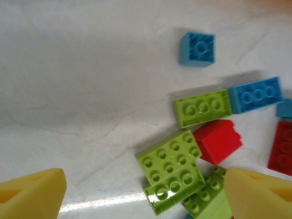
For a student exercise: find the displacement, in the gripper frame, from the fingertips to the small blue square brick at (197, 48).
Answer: Move the gripper 5.8 centimeters to the right, 4.7 centimeters up and 13.6 centimeters forward.
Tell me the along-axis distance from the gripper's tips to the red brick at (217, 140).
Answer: 8.1 centimeters ahead.
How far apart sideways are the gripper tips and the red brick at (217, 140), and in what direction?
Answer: Maybe 7.4 centimeters to the right.
